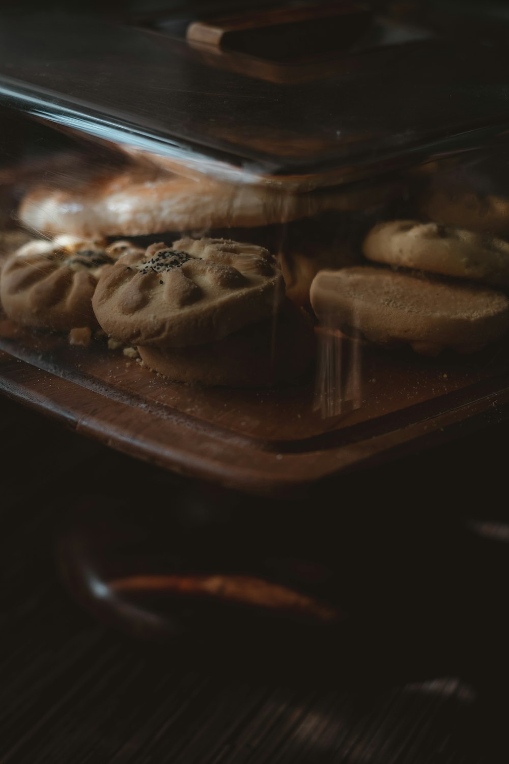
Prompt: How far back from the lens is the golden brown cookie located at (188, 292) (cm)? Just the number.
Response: 40.5

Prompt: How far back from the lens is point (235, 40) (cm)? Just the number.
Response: 49.0

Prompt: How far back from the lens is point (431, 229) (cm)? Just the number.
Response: 42.4

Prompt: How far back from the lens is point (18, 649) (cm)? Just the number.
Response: 52.7

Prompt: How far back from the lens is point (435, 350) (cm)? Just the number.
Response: 43.1

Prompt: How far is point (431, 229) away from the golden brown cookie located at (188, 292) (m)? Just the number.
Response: 0.088

